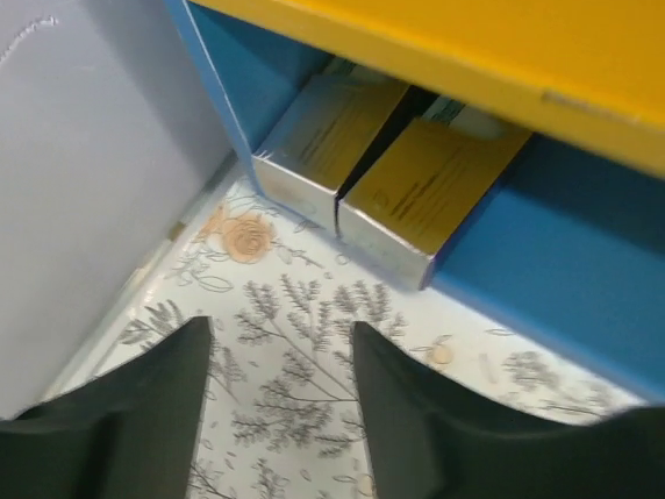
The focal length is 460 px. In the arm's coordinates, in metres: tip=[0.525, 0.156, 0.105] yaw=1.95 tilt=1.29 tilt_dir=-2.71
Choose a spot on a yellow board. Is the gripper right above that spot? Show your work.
Yellow board: at (567, 64)
Going straight down, the gripper lands at: (312, 378)
Offset right in the image ≈ 0.075 m
Offset up in the image ≈ 0.039 m
Image right, in the arm's axes = (cos(yaw), sin(yaw)) = (cos(1.95), sin(1.95)) = (-0.370, 0.929)
Image up, in the arm's axes = (-sin(yaw), cos(yaw)) = (-0.929, -0.370)
Move = offset right × image right + offset up × image up = 0.075 × (-0.370, 0.929) + 0.039 × (-0.929, -0.370) = (-0.064, 0.055) m
Goal = tip + move = (0.525, 0.156) + (-0.064, 0.055) = (0.461, 0.211) m
Distance to move = √((-0.064)² + 0.055²) = 0.084 m
Lined up (within 0.02 m)? 0.084 ≥ 0.02, so no
